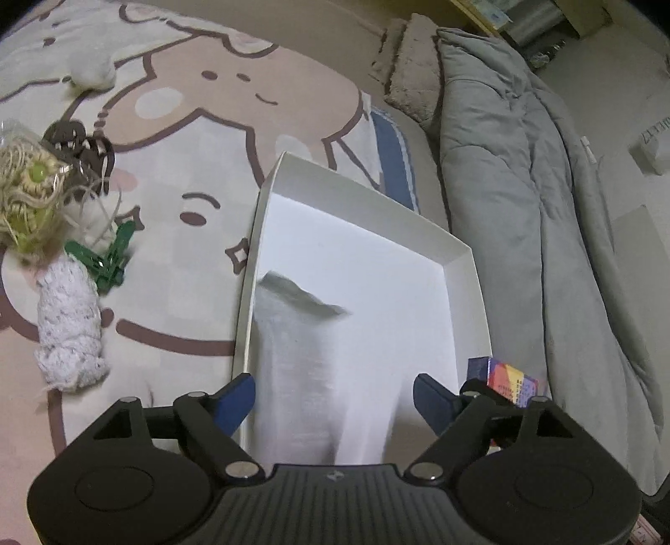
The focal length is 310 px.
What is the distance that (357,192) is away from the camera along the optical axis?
301mm

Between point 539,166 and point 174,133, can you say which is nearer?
point 174,133

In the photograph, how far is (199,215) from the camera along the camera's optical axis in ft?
0.808

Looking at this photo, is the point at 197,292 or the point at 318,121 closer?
the point at 197,292

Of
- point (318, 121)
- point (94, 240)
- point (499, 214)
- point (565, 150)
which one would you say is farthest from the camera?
point (565, 150)

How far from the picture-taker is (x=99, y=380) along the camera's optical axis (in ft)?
0.526

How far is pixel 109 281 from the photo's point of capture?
176mm

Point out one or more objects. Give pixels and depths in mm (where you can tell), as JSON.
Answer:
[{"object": "green clothespin", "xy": [105, 260], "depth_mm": 170}, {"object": "white crocheted roll", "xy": [69, 331], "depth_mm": 131}, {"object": "cartoon blanket", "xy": [189, 126], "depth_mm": 262}, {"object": "blurred white cloth", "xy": [323, 350]}, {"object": "shallow white box", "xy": [369, 201], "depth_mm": 312}, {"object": "fluffy ball", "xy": [92, 71]}]

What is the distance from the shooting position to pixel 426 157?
0.574m

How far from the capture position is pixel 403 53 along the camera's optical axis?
1.839 ft

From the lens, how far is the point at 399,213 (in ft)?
1.079

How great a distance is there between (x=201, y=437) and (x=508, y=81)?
33.61 inches

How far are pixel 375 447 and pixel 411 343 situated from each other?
12.0 centimetres

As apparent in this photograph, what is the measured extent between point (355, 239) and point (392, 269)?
0.187 feet

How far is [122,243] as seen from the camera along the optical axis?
0.571ft

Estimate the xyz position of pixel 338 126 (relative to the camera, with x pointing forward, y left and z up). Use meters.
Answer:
(0.385, -0.005, 0.251)

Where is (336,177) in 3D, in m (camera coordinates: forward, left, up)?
(0.282, -0.001, 0.124)

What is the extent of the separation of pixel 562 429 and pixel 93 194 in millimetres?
317
